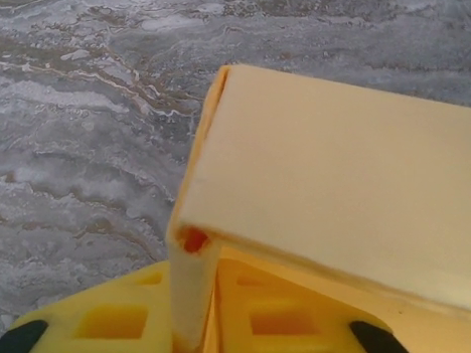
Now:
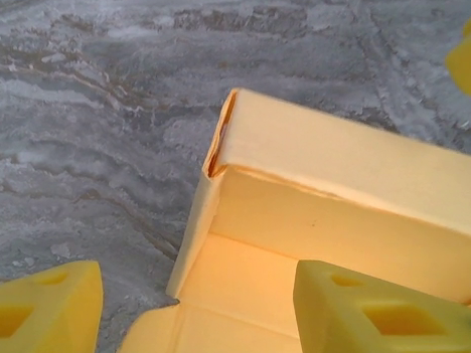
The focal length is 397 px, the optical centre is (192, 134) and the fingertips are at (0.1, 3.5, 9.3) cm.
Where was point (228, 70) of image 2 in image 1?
[294, 63]
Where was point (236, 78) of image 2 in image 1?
[303, 72]
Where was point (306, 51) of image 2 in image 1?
[399, 36]
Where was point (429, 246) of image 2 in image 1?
out of view
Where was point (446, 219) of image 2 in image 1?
out of view
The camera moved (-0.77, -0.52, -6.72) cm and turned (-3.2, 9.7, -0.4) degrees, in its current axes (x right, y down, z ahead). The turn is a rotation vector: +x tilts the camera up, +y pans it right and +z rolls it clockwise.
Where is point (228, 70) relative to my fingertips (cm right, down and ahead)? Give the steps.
In image 1: (294, 63)
Lens distortion: small
Without the rotation = (294, 63) rotated by (3.2, -9.7, 0.4) degrees = (226, 43)
Disparity in y = 43 - 70 = -27 px
Pixels from centre = 43 - 134 = -91 px
Depth = (focal length * move down - pixels from centre * move ahead) / disparity = (397 * (-0.52) - (-91) * (-6.72)) / (-27) = (-206.44 - 611.52) / (-27) = -817.96 / (-27) = 30.3 cm
Right of the camera = (x - centre x) * depth / focal length = (228 - 192) * 30.3 / 397 = 2.7 cm
Down from the camera = (y - centre y) * depth / focal length = (70 - 134) * 30.3 / 397 = -4.9 cm
From the fingertips = (right, down, depth) - fingertips = (2.7, -4.9, 30.3) - (0.1, 3.5, 9.3) = (2.6, -8.4, 21.0) cm
If I closed now, would that point be between the fingertips? no
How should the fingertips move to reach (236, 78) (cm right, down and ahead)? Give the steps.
In image 1: (303, 72)
Lens distortion: small
Without the rotation = (303, 72) rotated by (3.2, -9.7, 0.4) degrees = (234, 52)
Disparity in y = 52 - 78 = -26 px
Pixels from centre = 52 - 134 = -82 px
Depth = (focal length * move down - pixels from centre * move ahead) / disparity = (397 * (-0.52) - (-82) * (-6.72)) / (-26) = (-206.44 - 551.04) / (-26) = -757.48 / (-26) = 29.1 cm
Right of the camera = (x - centre x) * depth / focal length = (236 - 192) * 29.1 / 397 = 3.2 cm
Down from the camera = (y - centre y) * depth / focal length = (78 - 134) * 29.1 / 397 = -4.1 cm
From the fingertips = (right, down, depth) - fingertips = (3.2, -4.1, 29.1) - (0.1, 3.5, 9.3) = (3.1, -7.6, 19.8) cm
If I closed now, would that point be between the fingertips? no
